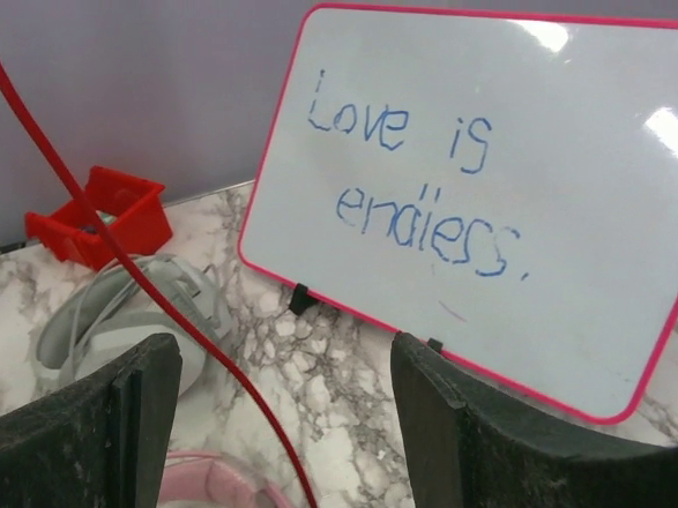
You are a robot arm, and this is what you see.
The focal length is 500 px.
Since the pink headphones won't move, the whiteboard near (507, 155) must go to the left in the image to meet it.
Vertical direction in the photo, the pink headphones to the whiteboard near (507, 155): up.
